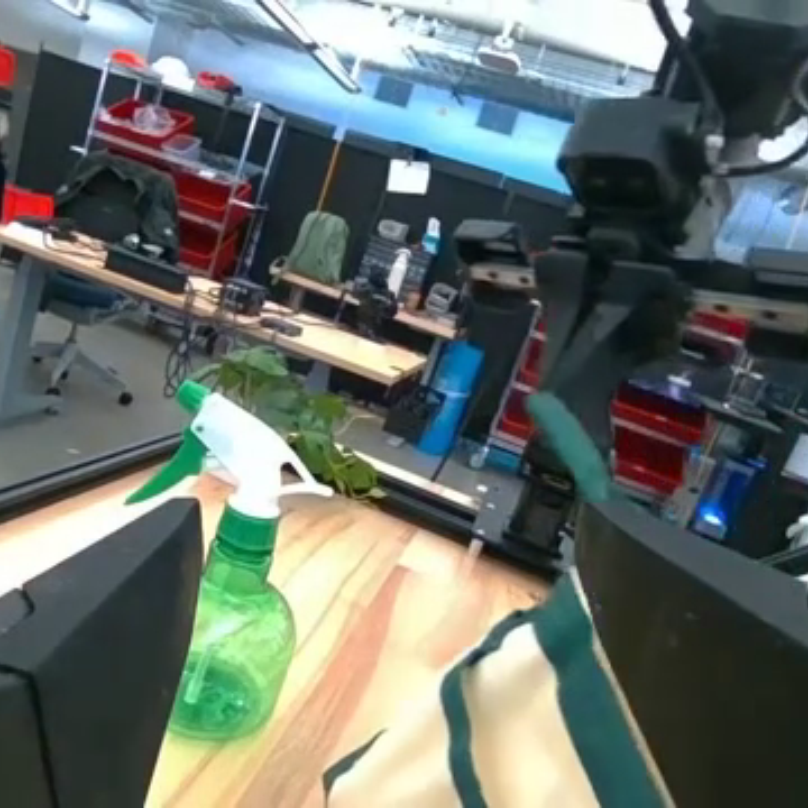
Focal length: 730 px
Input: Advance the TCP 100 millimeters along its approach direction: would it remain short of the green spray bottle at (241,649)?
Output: Yes.
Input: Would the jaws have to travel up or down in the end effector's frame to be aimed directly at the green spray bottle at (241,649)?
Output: down
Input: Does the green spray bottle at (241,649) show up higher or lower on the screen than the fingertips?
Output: Lower.
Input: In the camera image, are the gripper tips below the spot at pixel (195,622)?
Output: No.
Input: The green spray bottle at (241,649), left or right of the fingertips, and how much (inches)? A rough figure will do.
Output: left by 2
